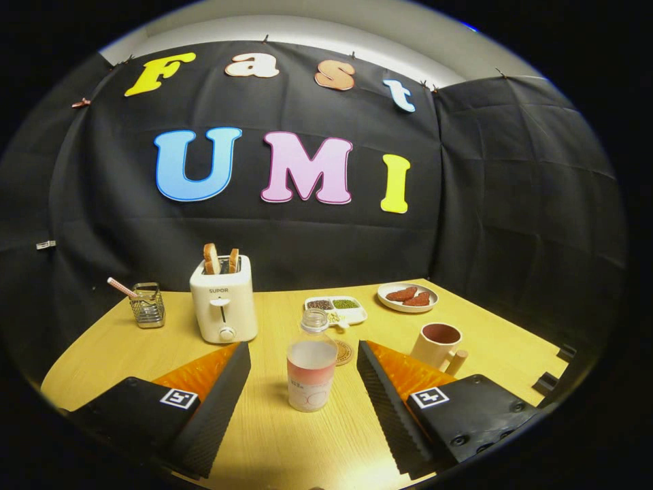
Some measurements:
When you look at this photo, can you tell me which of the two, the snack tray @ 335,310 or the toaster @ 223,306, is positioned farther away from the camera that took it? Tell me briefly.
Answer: That's the snack tray.
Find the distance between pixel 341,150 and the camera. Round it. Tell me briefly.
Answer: It's 82 cm away.
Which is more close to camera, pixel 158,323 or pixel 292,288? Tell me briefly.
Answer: That would be pixel 158,323.
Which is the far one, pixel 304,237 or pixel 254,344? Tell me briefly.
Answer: Pixel 304,237 is the more distant one.
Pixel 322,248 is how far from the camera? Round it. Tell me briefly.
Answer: The depth is 84 cm.
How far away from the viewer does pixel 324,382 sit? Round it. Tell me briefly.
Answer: It's about 21 cm away.
